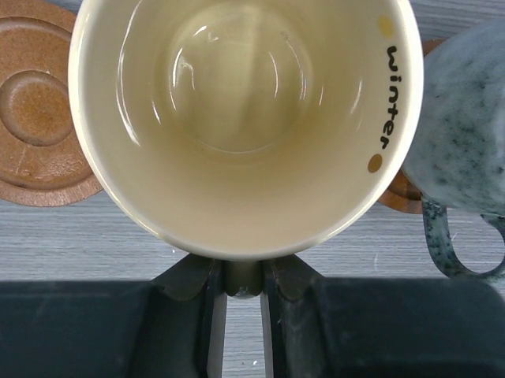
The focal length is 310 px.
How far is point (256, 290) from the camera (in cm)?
11.0
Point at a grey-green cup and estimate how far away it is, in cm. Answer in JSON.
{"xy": [465, 118], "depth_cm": 12.4}
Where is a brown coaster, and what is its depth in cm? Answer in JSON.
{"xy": [39, 134], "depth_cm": 17.3}
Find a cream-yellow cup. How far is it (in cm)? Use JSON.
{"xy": [245, 118], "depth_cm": 14.5}
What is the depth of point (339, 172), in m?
0.100
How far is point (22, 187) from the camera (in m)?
0.175
